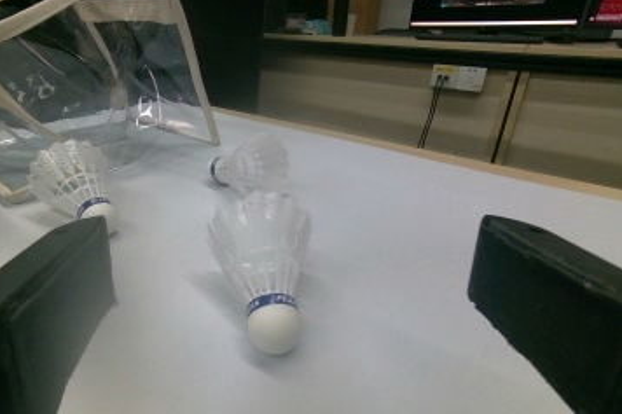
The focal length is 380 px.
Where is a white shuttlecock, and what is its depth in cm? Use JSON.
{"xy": [257, 229], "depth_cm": 20.2}
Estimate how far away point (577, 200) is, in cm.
34.3
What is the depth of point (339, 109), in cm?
171.5
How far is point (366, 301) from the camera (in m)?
0.219
